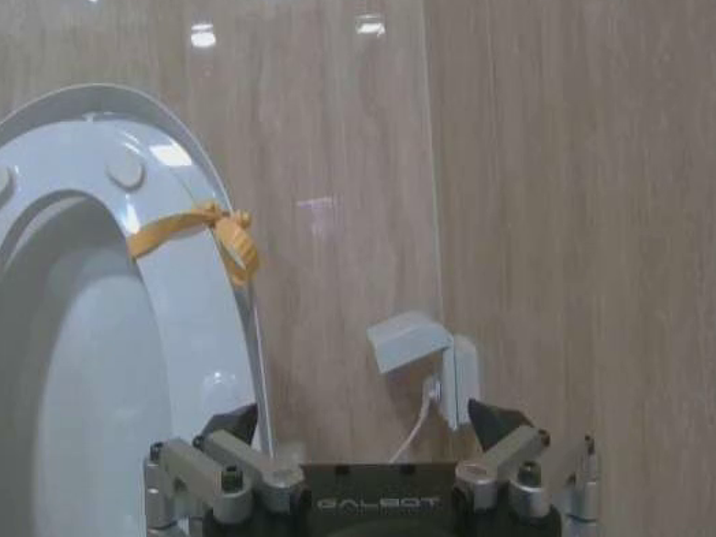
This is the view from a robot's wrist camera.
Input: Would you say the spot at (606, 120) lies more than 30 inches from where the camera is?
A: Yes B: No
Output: B: No
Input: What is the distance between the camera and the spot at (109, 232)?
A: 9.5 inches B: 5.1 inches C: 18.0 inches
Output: C: 18.0 inches
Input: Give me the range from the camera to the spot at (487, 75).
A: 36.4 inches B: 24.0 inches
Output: B: 24.0 inches
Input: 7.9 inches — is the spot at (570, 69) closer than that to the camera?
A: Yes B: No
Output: B: No
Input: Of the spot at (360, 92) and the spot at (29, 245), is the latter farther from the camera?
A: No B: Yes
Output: A: No
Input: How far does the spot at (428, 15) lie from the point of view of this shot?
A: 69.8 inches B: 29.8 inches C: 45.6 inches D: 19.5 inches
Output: B: 29.8 inches
